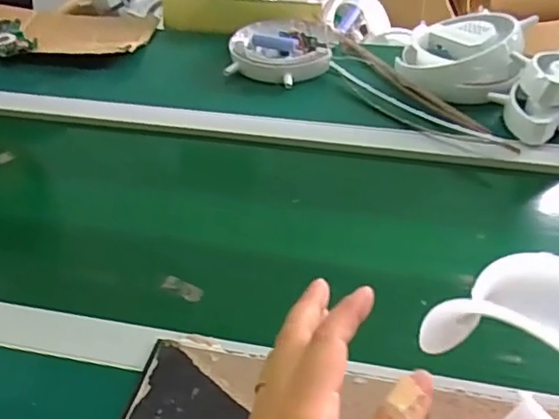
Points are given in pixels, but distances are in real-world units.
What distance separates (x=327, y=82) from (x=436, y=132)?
17.8cm

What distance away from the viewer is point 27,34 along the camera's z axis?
0.90m

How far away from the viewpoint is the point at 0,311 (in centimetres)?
49.1

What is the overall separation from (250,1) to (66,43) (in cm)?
28.4

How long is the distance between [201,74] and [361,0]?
0.40 meters

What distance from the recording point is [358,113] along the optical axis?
741mm

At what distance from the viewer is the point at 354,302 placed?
0.971 ft

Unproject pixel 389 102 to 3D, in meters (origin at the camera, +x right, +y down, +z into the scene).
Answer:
(0.139, -0.136, 0.752)

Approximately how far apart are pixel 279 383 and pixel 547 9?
874mm

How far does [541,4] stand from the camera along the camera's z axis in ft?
3.08

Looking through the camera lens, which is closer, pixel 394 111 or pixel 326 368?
pixel 326 368

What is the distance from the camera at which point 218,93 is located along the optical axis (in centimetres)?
79.8

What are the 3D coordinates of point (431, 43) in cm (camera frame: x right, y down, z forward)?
(21.1, -23.0, 82.0)

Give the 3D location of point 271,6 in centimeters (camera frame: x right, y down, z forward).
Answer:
(-1.3, -31.4, 91.9)

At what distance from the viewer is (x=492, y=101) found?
2.397ft

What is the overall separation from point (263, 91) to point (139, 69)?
19.1cm

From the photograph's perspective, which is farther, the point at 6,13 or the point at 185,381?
the point at 6,13

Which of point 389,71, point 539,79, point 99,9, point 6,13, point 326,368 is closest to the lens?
point 326,368

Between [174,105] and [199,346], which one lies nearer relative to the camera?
[199,346]

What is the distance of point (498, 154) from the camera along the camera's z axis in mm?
659

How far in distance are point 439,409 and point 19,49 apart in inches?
29.69

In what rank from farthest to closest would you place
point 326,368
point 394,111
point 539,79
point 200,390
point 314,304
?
1. point 394,111
2. point 539,79
3. point 200,390
4. point 314,304
5. point 326,368

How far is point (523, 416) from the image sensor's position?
1.196ft
